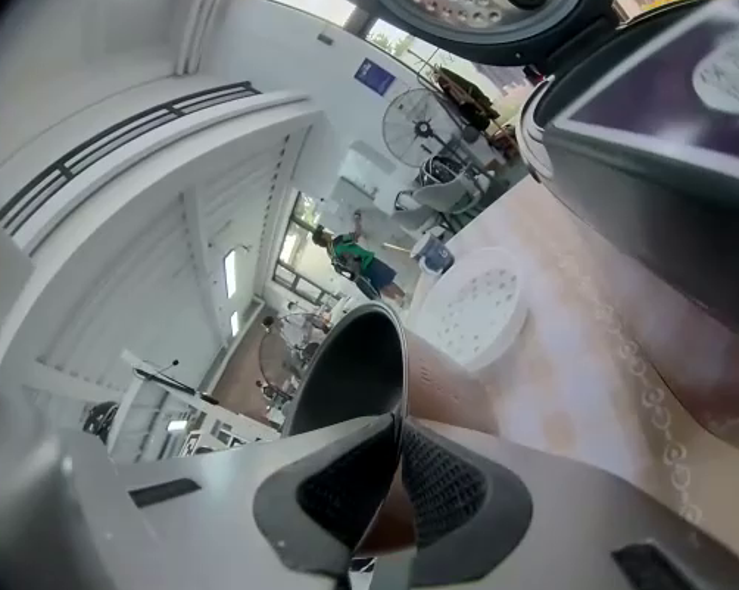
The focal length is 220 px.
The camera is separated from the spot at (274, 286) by 570 cm.
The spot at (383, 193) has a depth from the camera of 292 cm.
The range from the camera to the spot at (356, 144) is 270 cm.
